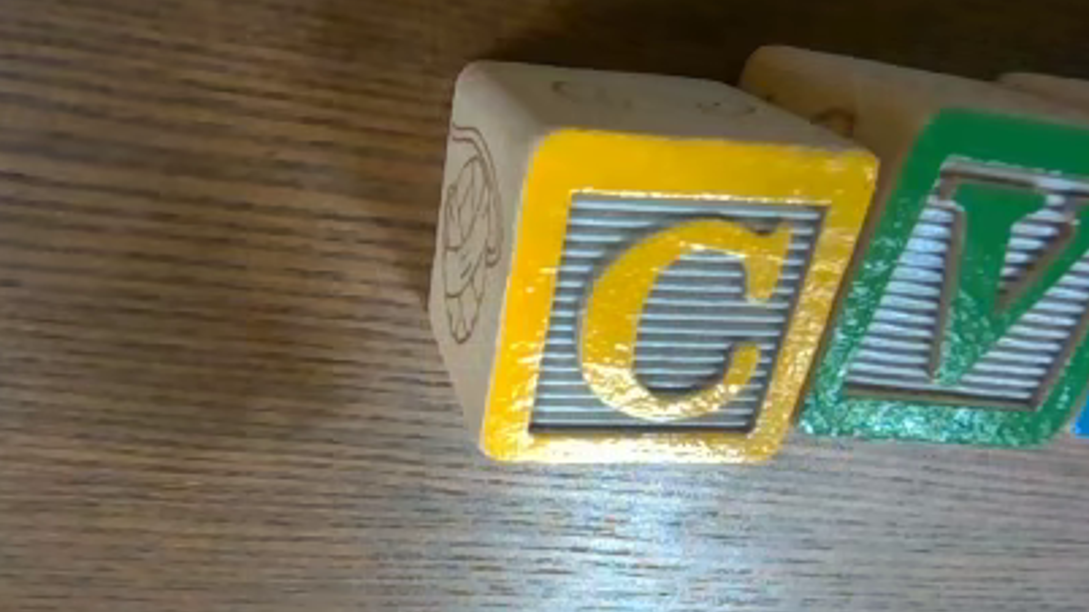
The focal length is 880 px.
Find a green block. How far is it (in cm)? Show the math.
Pixel: (1036, 217)
Edges: (933, 439), (1079, 128)
Apparent size = √((1079 − 933)² + (439 − 128)²) = 344 px
True size ≈ 2.9 cm
Distance = focal length × true size ÷ apparent size = 880 × 2.9 ÷ 344 = 7.4 cm
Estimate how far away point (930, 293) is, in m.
0.077
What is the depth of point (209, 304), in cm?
10.1
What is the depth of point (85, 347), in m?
0.101
